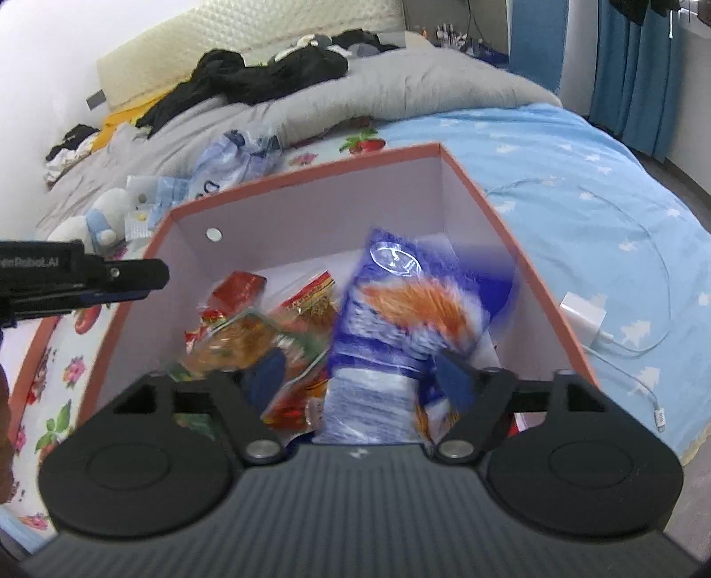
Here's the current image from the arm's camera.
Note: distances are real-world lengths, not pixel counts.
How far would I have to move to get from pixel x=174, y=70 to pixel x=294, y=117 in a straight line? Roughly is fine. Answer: About 57 inches.
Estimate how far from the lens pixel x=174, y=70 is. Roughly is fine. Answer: About 53 inches.
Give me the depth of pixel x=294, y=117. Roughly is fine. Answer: About 23 inches.
